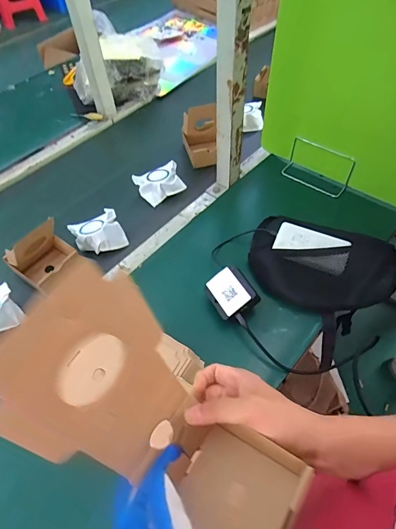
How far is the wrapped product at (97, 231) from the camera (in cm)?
75.6
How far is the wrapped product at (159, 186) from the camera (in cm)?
84.5
